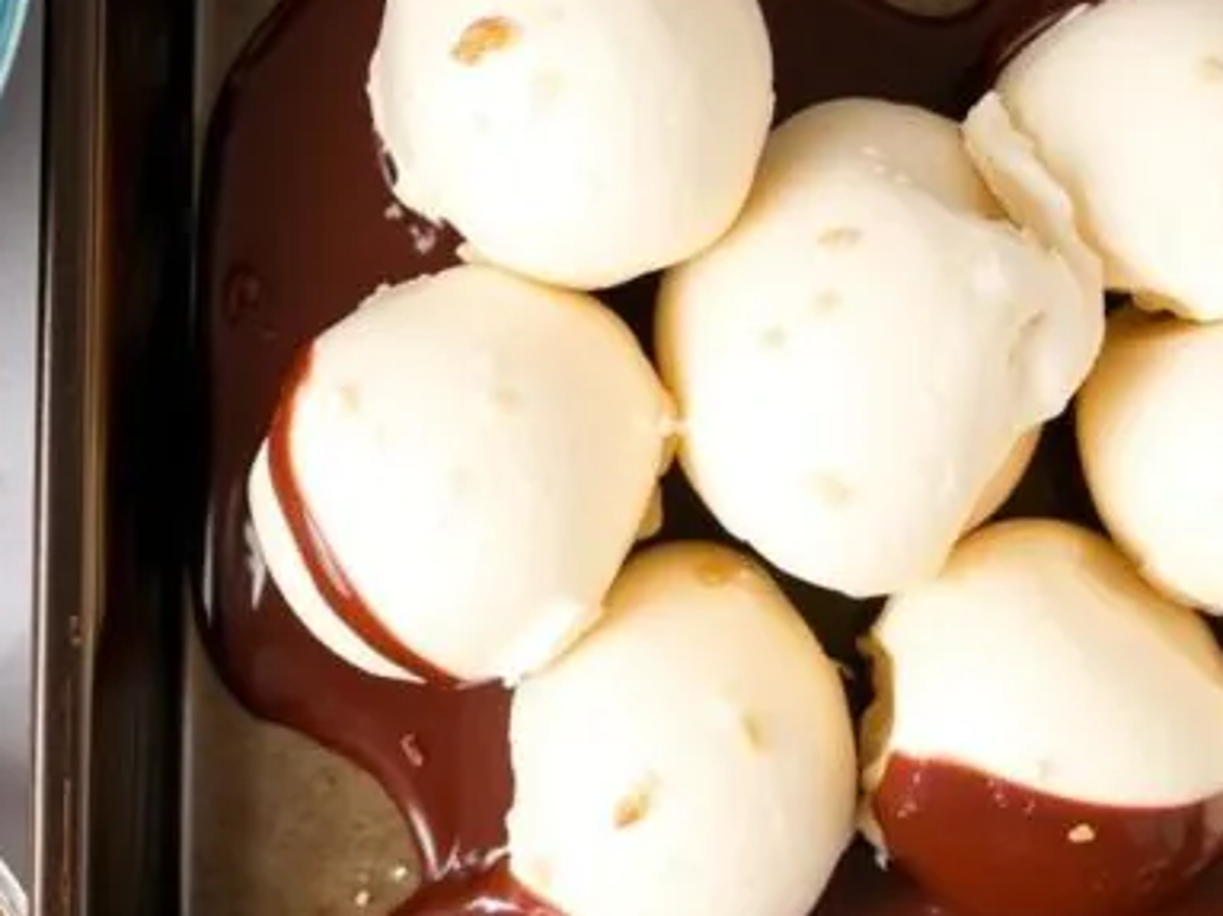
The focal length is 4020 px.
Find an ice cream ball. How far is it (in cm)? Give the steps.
Position in the image: (866, 349)
Edge pixels: (822, 585), (921, 113)
Apparent size = sqrt((921 - 822)^2 + (585 - 113)^2) = 482 px
True size: about 5.3 cm
Distance from the camera = focal length * true size / apparent size = 4020 * 5.3 / 482 = 44.2 cm
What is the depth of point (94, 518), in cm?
45.2
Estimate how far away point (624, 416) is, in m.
0.450
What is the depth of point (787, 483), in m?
0.444
